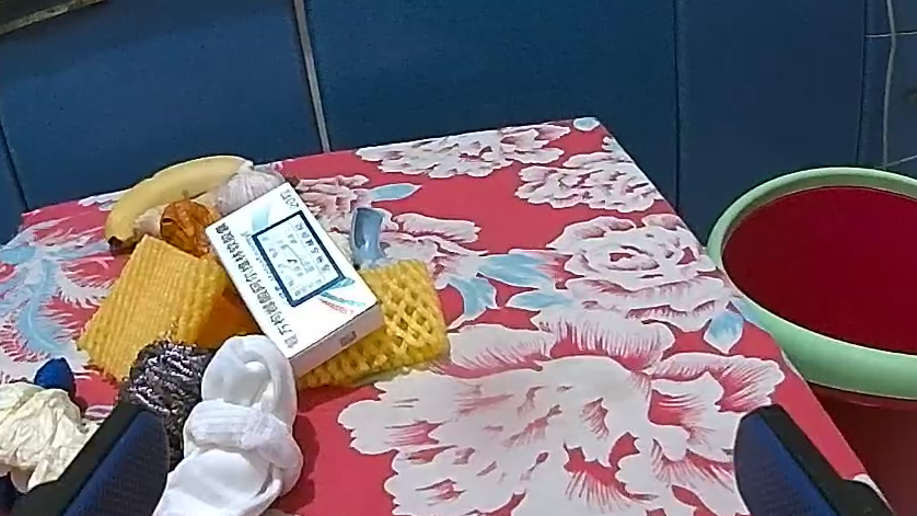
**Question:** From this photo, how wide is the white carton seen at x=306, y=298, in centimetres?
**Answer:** I'd say 4.9 cm.

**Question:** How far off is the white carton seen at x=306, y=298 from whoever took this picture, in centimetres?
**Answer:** It's 29.1 cm away.

